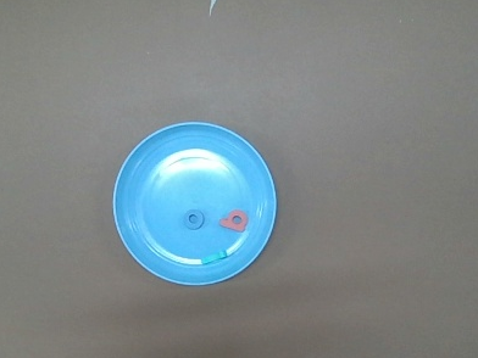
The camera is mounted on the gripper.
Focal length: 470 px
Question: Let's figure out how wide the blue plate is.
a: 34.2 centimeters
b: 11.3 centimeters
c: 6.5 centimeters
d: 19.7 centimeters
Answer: d

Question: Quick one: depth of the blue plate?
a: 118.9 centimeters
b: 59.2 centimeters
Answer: b

